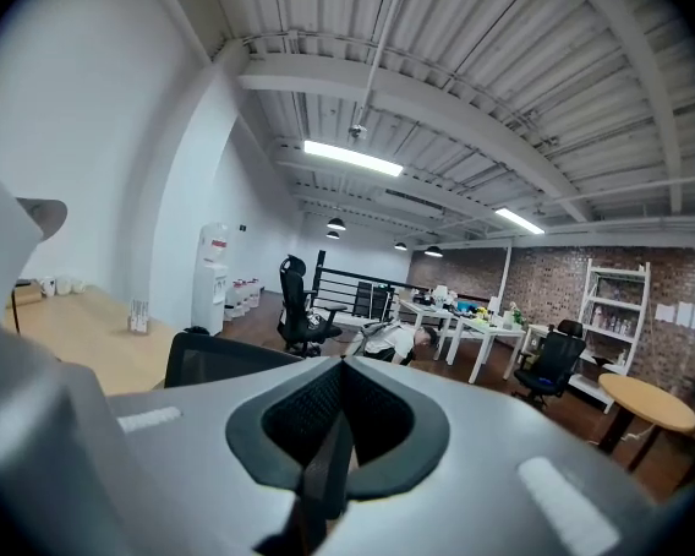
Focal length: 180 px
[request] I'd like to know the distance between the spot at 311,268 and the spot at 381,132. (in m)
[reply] Somewhere around 3.41 m.
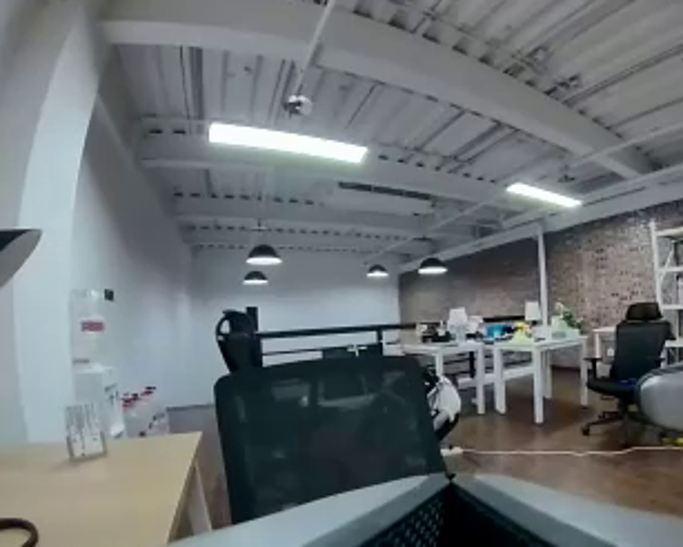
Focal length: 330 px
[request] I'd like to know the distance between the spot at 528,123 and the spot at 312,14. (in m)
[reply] Somewhere around 1.84 m.
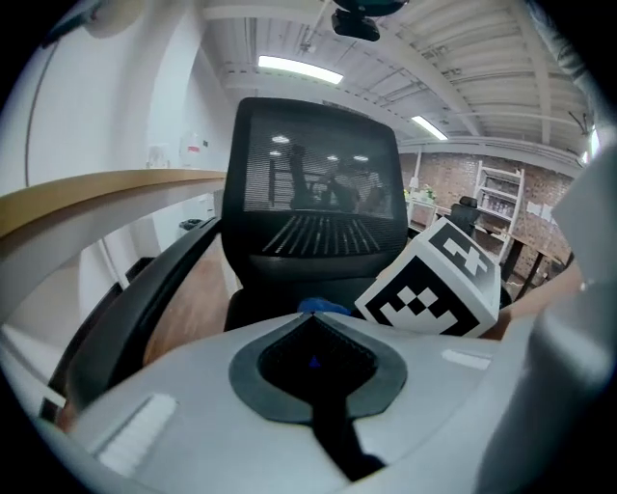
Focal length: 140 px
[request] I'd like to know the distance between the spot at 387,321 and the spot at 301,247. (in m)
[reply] Somewhere around 0.29 m.
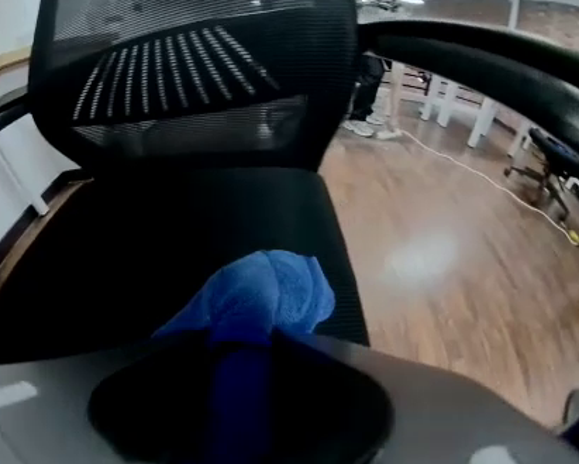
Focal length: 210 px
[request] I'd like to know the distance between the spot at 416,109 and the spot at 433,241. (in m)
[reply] Somewhere around 2.38 m.
